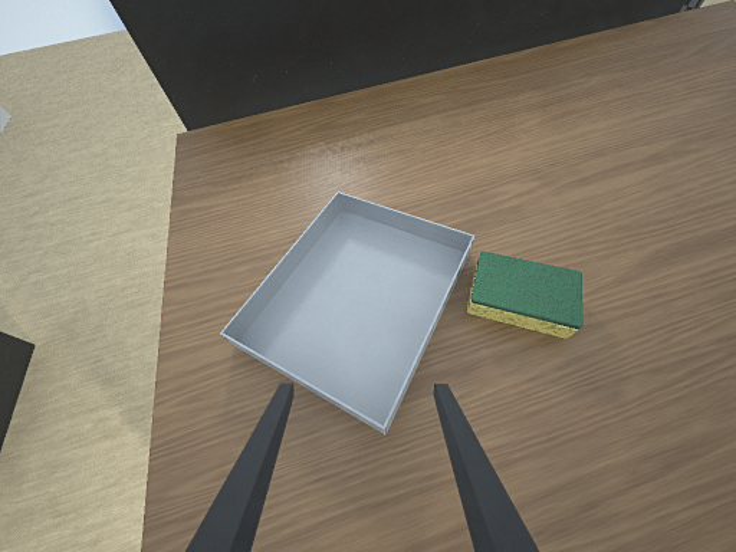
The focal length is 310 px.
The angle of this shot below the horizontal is 56°.
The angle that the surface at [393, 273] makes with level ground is 0°.
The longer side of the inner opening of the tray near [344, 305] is 7.8in.
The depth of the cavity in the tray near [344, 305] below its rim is 1.1in.
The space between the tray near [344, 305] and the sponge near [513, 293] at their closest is 0.4in.
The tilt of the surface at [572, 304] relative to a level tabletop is 0°.
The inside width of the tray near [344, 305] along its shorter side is 6.3in.
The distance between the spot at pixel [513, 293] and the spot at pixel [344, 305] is 6.2in.
